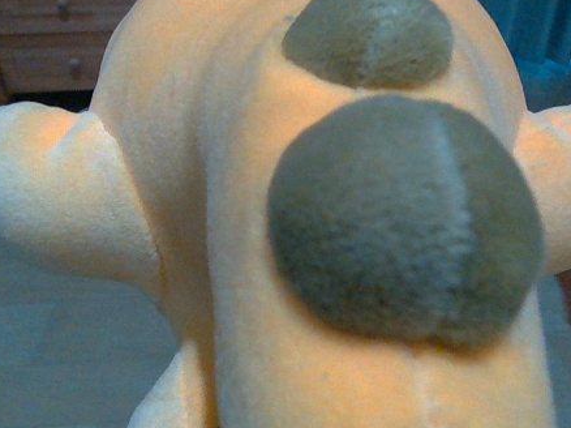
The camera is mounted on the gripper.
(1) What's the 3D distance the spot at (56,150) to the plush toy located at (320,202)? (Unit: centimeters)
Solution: roughly 8.8 cm
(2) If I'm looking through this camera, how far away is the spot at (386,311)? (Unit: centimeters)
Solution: roughly 4.6 cm
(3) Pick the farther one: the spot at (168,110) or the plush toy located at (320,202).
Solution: the spot at (168,110)
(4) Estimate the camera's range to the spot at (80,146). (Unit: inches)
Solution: roughly 4.4 in
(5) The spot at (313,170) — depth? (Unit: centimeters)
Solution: roughly 4.7 cm
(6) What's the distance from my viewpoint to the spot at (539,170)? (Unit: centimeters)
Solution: roughly 11.8 cm
